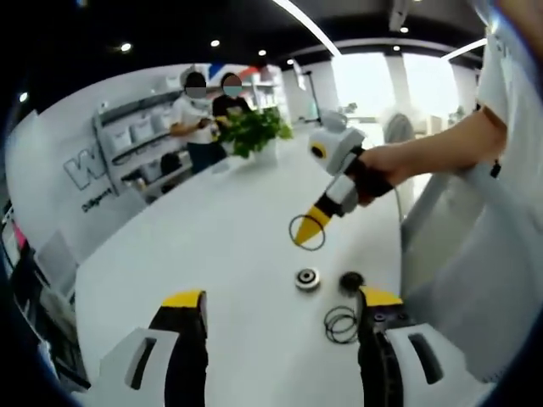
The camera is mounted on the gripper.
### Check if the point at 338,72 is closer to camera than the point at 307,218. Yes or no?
no

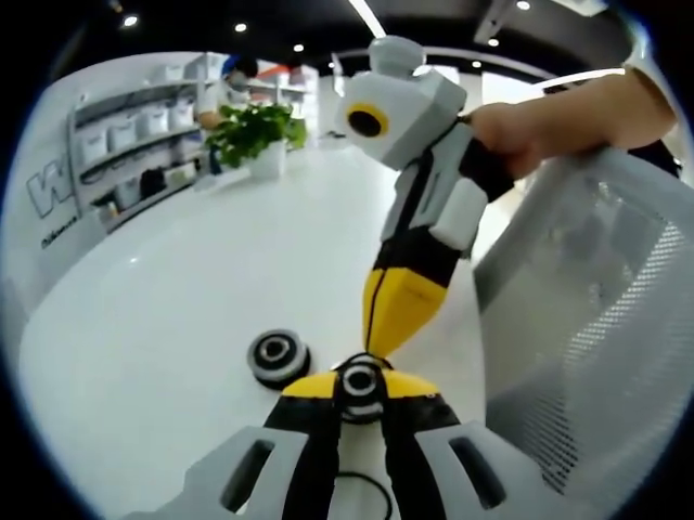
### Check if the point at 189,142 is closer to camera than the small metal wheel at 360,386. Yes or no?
no

